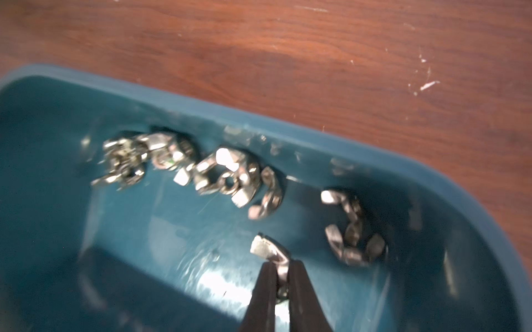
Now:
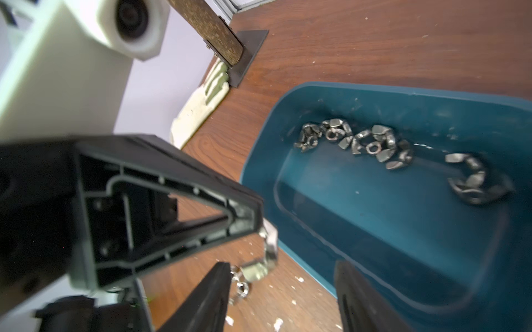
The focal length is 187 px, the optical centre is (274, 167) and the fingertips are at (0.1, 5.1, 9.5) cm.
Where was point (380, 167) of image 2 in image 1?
[240, 214]
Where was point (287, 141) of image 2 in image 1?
[86, 171]
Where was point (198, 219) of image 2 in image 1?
out of view
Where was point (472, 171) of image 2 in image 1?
[349, 219]
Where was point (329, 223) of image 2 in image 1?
[184, 315]
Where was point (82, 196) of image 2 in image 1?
out of view
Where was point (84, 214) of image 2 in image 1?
out of view
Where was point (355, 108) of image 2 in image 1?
[174, 121]
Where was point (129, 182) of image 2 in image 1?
out of view
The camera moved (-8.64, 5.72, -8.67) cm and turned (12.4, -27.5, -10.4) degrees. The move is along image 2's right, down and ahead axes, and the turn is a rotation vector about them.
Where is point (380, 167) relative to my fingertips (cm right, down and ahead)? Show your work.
In image 1: (240, 214)
Lens distortion: small
Without the rotation = (240, 214) rotated by (-12.4, 27.5, 10.4) degrees = (320, 263)
Parallax in y = 263 - 167 = 96 px
Pixels from centre = 263 - 167 = 96 px
Depth = (focal length × move down - pixels from centre × move ahead) / parallax = (187 × 5.72 - 96 × (-8.67)) / 96 = (1069.64 - (-832.32)) / 96 = 1901.96 / 96 = 19.8 cm
Right of the camera = (x - centre x) × depth / focal length = (380 - 274) × 19.8 / 187 = 11.2 cm
Down from the camera = (y - centre y) × depth / focal length = (167 - 167) × 19.8 / 187 = 0.0 cm
From the fingertips = (right, down, depth) - fingertips = (11.2, 0.0, 19.8) - (0.1, 5.1, 9.5) = (11.1, -5.1, 10.3) cm
If I closed now, would that point be between the fingertips? no
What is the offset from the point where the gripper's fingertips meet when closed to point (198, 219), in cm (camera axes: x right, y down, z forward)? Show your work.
In image 1: out of view, so can't triangulate
Depth by eye ≈ 11.1 cm
Right of the camera ≈ -4.5 cm
Down from the camera ≈ 2.9 cm
From the fingertips = (right, down, depth) - fingertips = (-4.5, 2.9, 11.1) - (0.1, 5.1, 9.5) = (-4.6, -2.2, 1.6) cm
If I closed now, would that point be between the fingertips? no
